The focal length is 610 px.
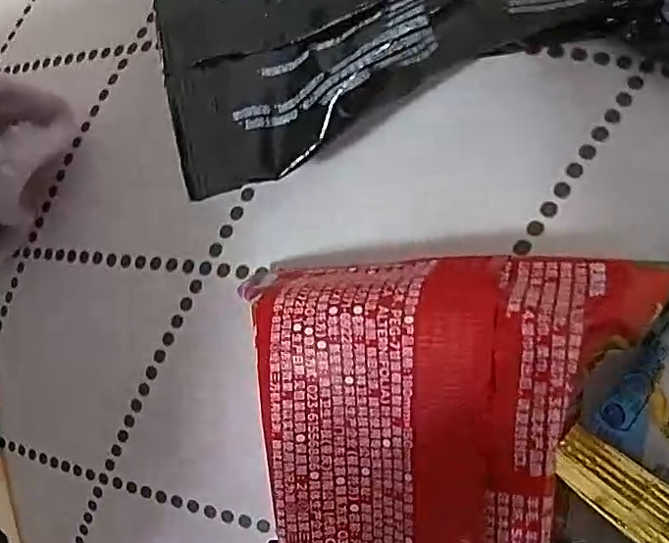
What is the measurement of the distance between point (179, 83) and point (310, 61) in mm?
27

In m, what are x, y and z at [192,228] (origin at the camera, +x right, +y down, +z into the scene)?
(-0.027, -0.009, 0.113)

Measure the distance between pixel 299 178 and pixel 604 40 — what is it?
0.058 metres

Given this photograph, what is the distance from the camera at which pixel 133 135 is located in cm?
11.8

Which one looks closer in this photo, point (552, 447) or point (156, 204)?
point (552, 447)

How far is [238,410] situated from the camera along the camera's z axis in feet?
0.354

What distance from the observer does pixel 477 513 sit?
0.088m

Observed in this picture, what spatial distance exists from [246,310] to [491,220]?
0.045 metres

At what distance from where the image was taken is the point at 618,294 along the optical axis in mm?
85

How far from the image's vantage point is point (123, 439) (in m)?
0.116

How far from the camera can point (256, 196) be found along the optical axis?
109 millimetres

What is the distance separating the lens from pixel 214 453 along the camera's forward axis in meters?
0.109

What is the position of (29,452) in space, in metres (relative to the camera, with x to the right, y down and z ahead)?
(-0.073, 0.038, 0.126)

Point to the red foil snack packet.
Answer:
(421, 482)

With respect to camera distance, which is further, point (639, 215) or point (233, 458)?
point (233, 458)

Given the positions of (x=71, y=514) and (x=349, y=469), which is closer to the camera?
(x=349, y=469)

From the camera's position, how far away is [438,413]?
0.090 m

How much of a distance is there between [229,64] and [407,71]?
0.111 feet
